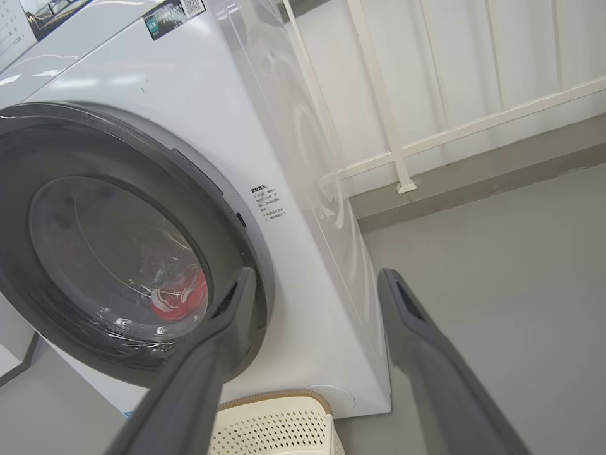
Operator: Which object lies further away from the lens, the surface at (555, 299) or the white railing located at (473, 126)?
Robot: The white railing located at (473, 126), by depth.
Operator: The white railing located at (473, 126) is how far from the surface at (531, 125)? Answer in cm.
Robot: About 28.5 centimeters.
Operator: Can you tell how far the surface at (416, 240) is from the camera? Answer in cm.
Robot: I'd say 112.6 centimeters.
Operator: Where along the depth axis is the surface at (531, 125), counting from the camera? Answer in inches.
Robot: It's about 51.2 inches away.
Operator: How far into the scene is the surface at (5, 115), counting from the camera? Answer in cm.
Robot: 35.2 centimeters or so.
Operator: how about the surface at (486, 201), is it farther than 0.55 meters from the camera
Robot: Yes
